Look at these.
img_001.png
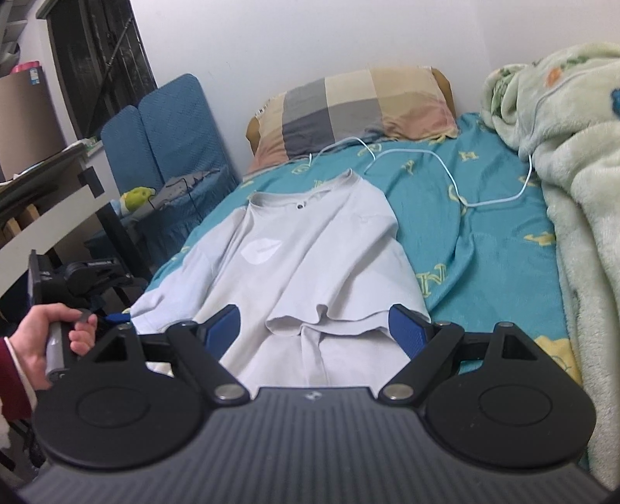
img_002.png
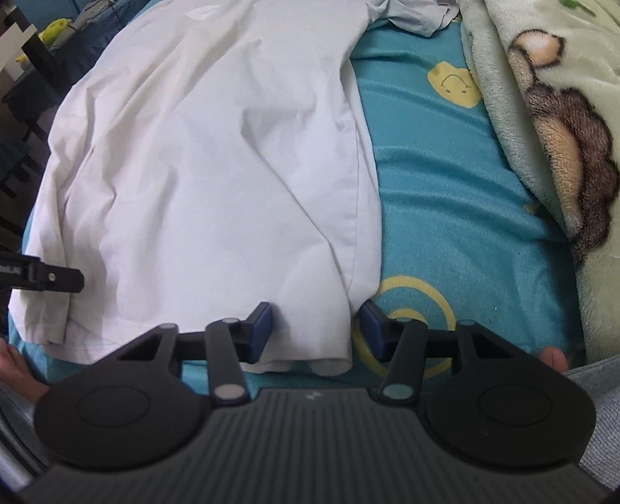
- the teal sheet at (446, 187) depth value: 19.4 centimetres
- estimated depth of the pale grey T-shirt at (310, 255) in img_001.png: 37.1 centimetres
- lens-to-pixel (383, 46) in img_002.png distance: 28.7 centimetres
